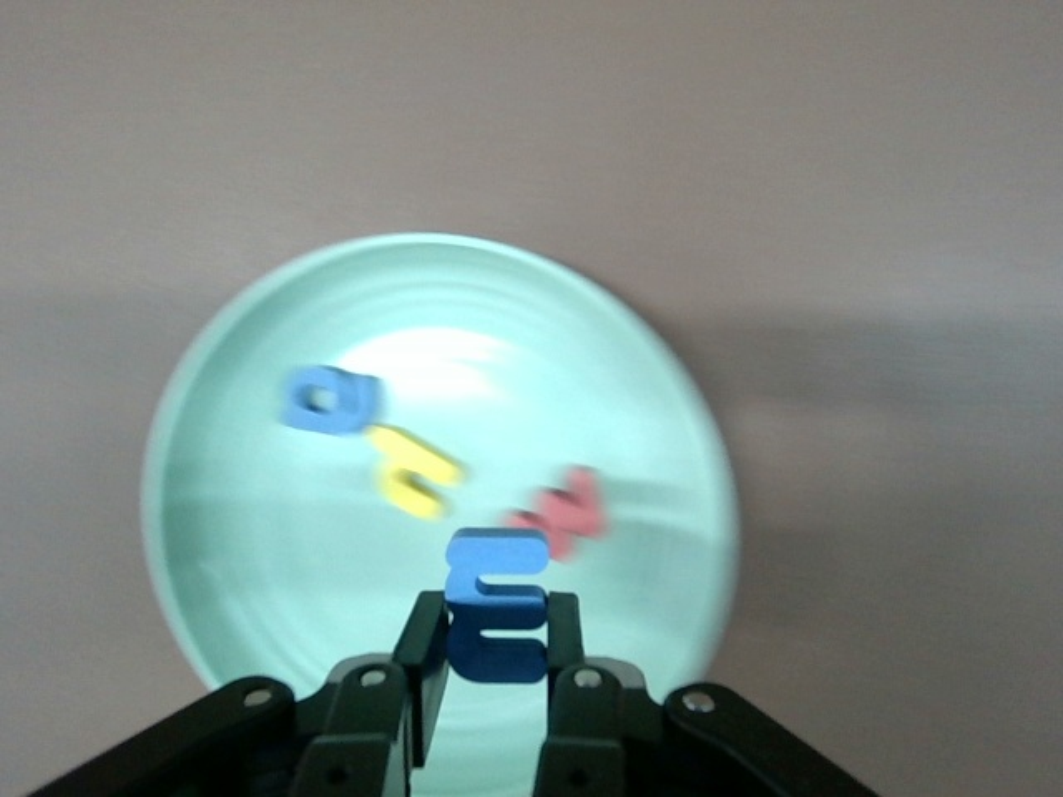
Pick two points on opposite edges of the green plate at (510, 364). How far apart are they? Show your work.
Actual size ≈ 20.6 cm
Edge pixels: (147, 462), (728, 468)
Apparent size = √((728 − 147)² + (468 − 462)²) = 581 px
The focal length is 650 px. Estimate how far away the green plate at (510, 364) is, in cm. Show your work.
Depth = focal length × actual size / apparent size = 650 × 20.6 / 581 = 23.0 cm
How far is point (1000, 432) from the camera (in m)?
0.22
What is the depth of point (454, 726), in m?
0.24
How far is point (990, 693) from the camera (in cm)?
23.3
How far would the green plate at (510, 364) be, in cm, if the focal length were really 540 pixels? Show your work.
Depth = focal length × actual size / apparent size = 540 × 20.6 / 581 = 19.1 cm
